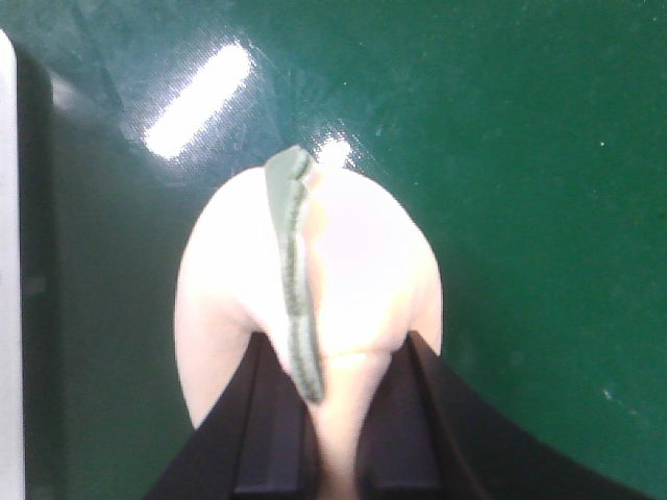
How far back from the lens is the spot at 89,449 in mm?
172
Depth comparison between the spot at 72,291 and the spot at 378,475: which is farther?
spot at 72,291
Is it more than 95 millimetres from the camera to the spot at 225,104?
yep
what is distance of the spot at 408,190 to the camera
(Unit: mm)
181
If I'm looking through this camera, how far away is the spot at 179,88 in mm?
209
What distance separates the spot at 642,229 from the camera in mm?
183
